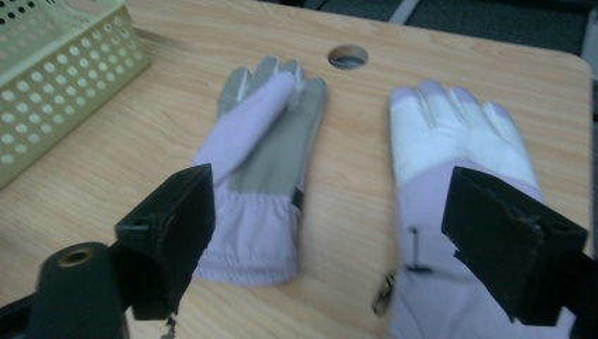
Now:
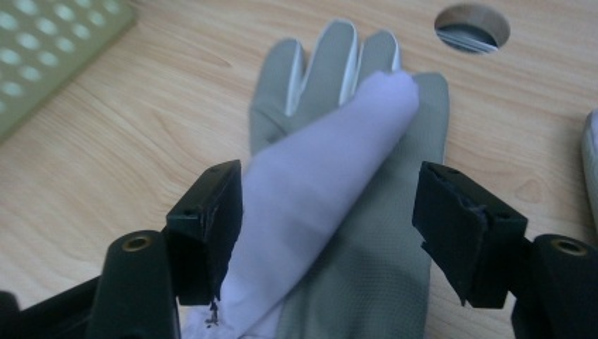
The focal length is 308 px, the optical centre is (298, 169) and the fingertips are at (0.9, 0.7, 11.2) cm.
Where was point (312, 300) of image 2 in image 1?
[245, 174]
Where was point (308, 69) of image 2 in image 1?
[251, 80]
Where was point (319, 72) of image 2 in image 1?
[256, 81]
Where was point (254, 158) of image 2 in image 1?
[217, 121]
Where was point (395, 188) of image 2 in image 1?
[291, 129]
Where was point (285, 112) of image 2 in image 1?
[237, 100]
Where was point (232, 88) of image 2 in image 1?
[209, 96]
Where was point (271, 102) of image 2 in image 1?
[229, 96]
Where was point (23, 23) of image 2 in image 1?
[92, 64]
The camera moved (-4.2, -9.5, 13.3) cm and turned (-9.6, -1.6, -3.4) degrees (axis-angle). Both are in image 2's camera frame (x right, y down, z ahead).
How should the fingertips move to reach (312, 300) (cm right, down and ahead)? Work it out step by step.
Match in image 1: (245, 174)
Lens distortion: small
Corrected for the turn = (245, 174) rotated by (9.6, 1.6, 3.4) degrees = (255, 119)
Disparity in y = 119 - 300 = -181 px
Pixels from centre = 119 - 169 = -50 px
Depth = (focal length * move down - pixels from centre * move ahead) / disparity = (308 * (-9.5) - (-50) * 13.3) / (-181) = (-2926 - (-665)) / (-181) = -2261 / (-181) = 12.5 cm
Right of the camera = (x - centre x) * depth / focal length = (312 - 298) * 12.5 / 308 = 0.6 cm
Down from the camera = (y - centre y) * depth / focal length = (300 - 169) * 12.5 / 308 = 5.3 cm
From the fingertips = (right, down, depth) - fingertips = (0.6, 5.3, 12.5) - (0.9, 0.7, 11.2) = (-0.3, 4.6, 1.3) cm
Between the fingers? no
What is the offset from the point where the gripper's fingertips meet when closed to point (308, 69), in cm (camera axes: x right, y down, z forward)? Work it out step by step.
Match in image 1: (251, 80)
Lens distortion: small
Corrected for the turn = (251, 80) rotated by (9.6, 1.6, 3.4) degrees = (264, 19)
Disparity in y = 19 - 69 = -50 px
Pixels from centre = 19 - 169 = -150 px
Depth = (focal length * move down - pixels from centre * move ahead) / disparity = (308 * (-9.5) - (-150) * 13.3) / (-50) = (-2926 - (-1995)) / (-50) = -931 / (-50) = 18.6 cm
Right of the camera = (x - centre x) * depth / focal length = (308 - 298) * 18.6 / 308 = 0.6 cm
Down from the camera = (y - centre y) * depth / focal length = (69 - 169) * 18.6 / 308 = -6.0 cm
From the fingertips = (right, down, depth) - fingertips = (0.6, -6.0, 18.6) - (0.9, 0.7, 11.2) = (-0.3, -6.7, 7.4) cm
Between the fingers? no
